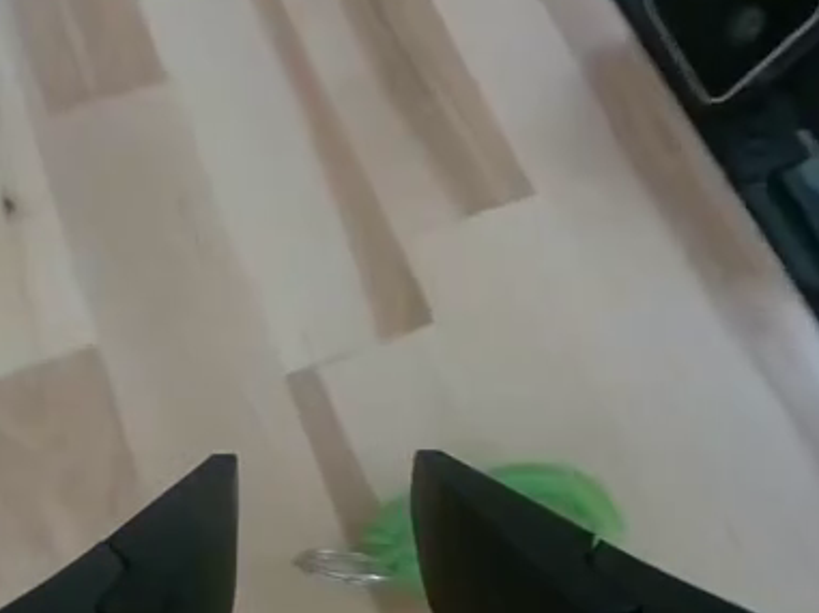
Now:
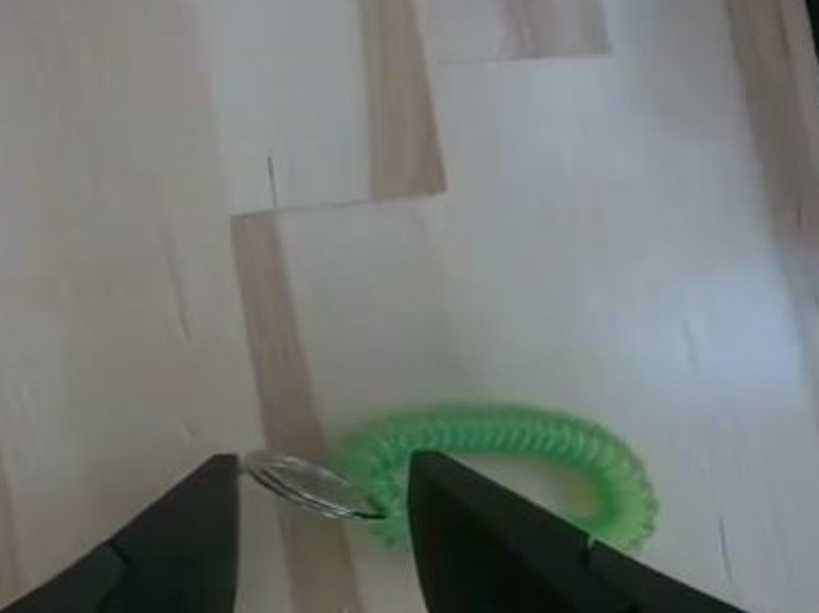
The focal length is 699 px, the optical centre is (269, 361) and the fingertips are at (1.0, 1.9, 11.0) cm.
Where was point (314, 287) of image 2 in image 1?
[356, 412]
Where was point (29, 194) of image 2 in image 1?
[155, 394]
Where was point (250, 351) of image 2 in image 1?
[318, 466]
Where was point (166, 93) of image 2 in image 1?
[226, 307]
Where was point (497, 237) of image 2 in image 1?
[481, 344]
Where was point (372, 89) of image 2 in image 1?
[364, 266]
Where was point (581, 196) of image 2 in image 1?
[540, 300]
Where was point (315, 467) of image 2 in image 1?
[350, 554]
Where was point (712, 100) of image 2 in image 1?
[627, 202]
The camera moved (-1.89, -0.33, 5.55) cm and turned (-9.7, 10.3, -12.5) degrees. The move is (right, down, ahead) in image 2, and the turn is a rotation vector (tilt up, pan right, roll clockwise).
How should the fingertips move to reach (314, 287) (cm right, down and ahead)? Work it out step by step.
In image 1: (356, 412)
Lens distortion: small
Without the rotation = (356, 412) rotated by (9.7, -10.3, 12.5) degrees = (230, 298)
Disparity in x = 230 - 314 = -84 px
Pixels from centre = 230 - 269 = -39 px
Depth = (focal length × move right - pixels from centre × move ahead) / disparity = (699 × (-1.89) - (-39) × 5.55) / (-84) = (-1321.11 - (-216.45)) / (-84) = -1104.66 / (-84) = 13.2 cm
Right of the camera = (x - centre x) × depth / focal length = (314 - 269) × 13.2 / 699 = 0.8 cm
Down from the camera = (y - centre y) × depth / focal length = (287 - 361) × 13.2 / 699 = -1.4 cm
From the fingertips = (right, down, depth) - fingertips = (0.8, -1.4, 13.2) - (1.0, 1.9, 11.0) = (-0.2, -3.3, 2.2) cm
If I closed now, would that point be between the fingertips? no
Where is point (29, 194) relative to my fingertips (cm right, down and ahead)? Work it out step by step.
In image 1: (155, 394)
Lens distortion: small
Without the rotation = (155, 394) rotated by (9.7, -10.3, 12.5) degrees = (28, 233)
Disparity in y = 233 - 194 = 39 px
Pixels from centre = 233 - 361 = -128 px
Depth = (focal length × move down - pixels from centre × move ahead) / disparity = (699 × (-0.33) - (-128) × 5.55) / 39 = (-230.67 - (-710.4)) / 39 = 479.73 / 39 = 12.3 cm
Right of the camera = (x - centre x) × depth / focal length = (29 - 269) × 12.3 / 699 = -4.2 cm
Down from the camera = (y - centre y) × depth / focal length = (194 - 361) × 12.3 / 699 = -2.9 cm
From the fingertips = (right, down, depth) - fingertips = (-4.2, -2.9, 12.3) - (1.0, 1.9, 11.0) = (-5.2, -4.8, 1.3) cm
If I closed now, would that point be between the fingertips? no
